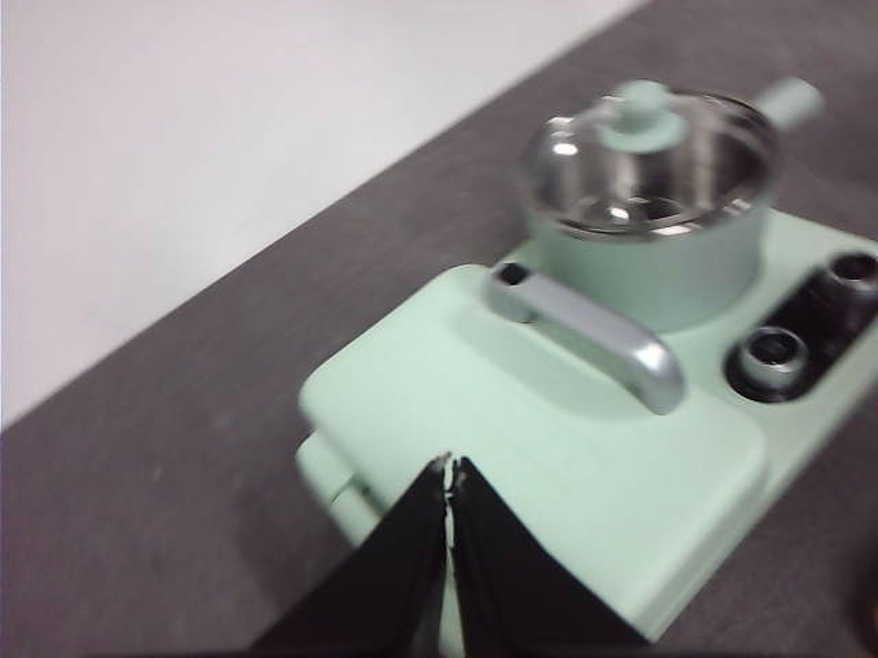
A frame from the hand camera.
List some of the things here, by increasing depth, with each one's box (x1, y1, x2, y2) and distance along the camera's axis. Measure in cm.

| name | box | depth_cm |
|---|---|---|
| mint green toy stove | [296, 211, 878, 640] | 30.2 |
| mint green pot | [519, 78, 822, 332] | 45.3 |

